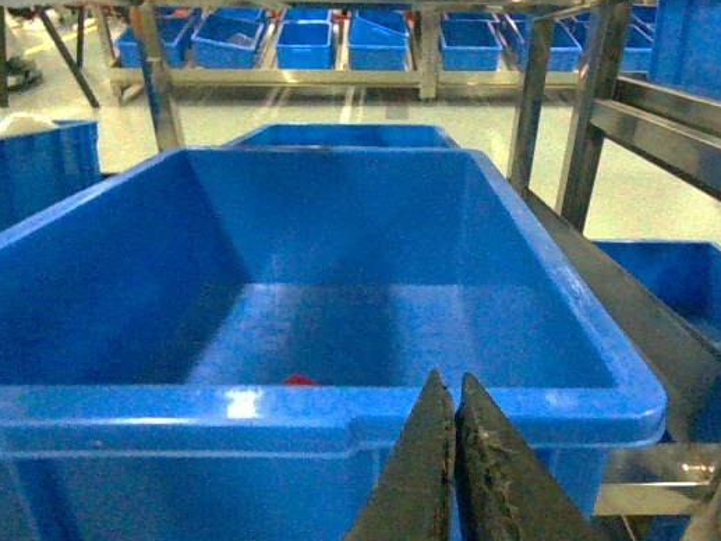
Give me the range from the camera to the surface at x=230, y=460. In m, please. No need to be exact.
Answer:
0.21 m
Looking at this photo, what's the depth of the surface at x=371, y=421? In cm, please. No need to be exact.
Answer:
19 cm
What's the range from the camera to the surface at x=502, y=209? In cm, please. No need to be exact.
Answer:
43 cm
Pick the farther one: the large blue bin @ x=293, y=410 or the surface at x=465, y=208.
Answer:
The surface at x=465, y=208
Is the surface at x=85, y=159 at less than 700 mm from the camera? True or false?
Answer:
False
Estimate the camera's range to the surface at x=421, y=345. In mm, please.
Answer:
565 mm
